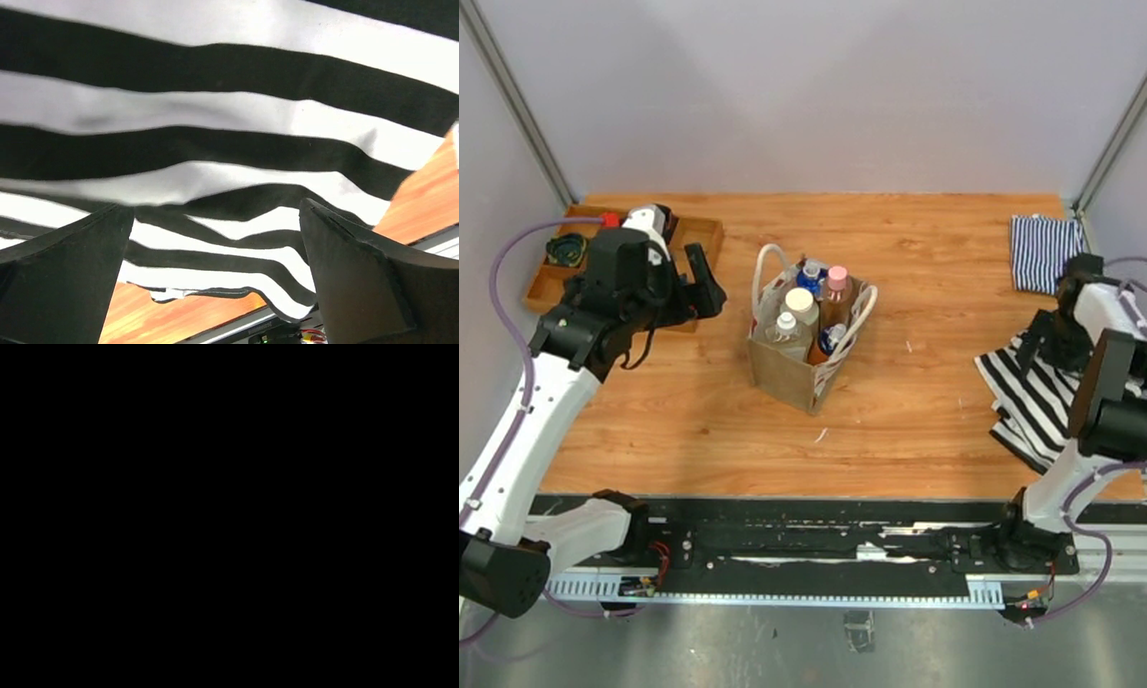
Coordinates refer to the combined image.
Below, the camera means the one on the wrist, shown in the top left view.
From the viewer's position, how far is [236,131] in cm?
13.0

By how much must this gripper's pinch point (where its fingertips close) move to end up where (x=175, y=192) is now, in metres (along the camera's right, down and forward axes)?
(-0.019, -0.009, -0.011)

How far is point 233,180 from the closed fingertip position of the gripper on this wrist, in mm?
19

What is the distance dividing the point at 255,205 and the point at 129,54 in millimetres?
96

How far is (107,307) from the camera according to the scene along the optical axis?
0.120 m

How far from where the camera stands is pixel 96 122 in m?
0.117

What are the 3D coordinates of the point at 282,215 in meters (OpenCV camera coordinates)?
(0.035, 0.029, 0.174)

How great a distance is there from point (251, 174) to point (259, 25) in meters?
0.069

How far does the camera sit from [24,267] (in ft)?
0.234

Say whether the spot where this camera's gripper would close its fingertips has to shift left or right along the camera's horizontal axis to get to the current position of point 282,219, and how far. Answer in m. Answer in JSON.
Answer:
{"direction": "right", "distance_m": 0.041}

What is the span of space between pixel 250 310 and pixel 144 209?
0.207 meters

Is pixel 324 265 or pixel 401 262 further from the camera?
pixel 324 265

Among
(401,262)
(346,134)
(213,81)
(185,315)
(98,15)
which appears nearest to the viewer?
(401,262)

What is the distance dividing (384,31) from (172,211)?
0.129 m

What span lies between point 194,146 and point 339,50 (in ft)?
0.241

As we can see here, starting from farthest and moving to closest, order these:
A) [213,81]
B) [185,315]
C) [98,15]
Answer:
[185,315]
[213,81]
[98,15]

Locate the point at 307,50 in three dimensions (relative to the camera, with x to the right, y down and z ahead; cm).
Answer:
(3.2, -4.7, 10.9)

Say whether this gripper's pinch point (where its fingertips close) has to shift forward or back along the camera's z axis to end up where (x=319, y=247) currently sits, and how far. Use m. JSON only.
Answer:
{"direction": "back", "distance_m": 0.031}

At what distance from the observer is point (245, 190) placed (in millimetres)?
146

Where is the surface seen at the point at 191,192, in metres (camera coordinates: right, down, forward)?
(-0.018, 0.011, 0.139)

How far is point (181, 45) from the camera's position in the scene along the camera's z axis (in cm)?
10.1

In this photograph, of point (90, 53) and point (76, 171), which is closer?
point (90, 53)

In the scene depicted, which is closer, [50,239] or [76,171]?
[50,239]

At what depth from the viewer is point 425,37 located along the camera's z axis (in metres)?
0.111

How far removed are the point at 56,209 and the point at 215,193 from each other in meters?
0.087

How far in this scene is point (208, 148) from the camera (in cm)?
13.2

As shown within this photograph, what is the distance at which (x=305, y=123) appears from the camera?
0.132 meters
